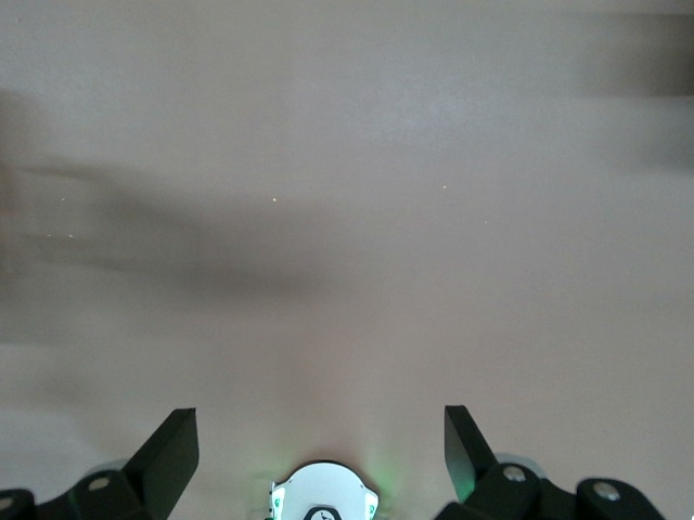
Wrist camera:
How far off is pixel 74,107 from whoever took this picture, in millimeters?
Maybe 584 millimeters.

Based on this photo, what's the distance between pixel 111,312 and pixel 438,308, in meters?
It's about 0.520 meters.

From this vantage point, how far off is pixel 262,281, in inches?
It's 25.6 inches away.

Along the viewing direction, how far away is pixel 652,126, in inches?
23.1 inches from the camera.

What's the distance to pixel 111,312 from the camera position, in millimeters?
Approximately 664 millimeters.

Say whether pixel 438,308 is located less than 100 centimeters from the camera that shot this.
Yes.

